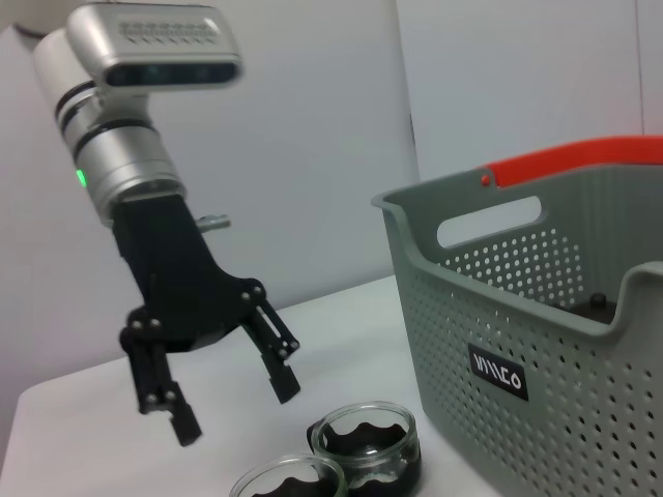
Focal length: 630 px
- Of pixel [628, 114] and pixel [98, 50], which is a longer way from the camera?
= pixel [628, 114]
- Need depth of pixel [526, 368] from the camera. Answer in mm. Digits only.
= 350
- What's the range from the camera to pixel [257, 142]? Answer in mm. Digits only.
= 857
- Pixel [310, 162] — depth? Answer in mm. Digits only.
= 888
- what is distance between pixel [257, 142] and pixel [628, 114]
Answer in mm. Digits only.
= 466
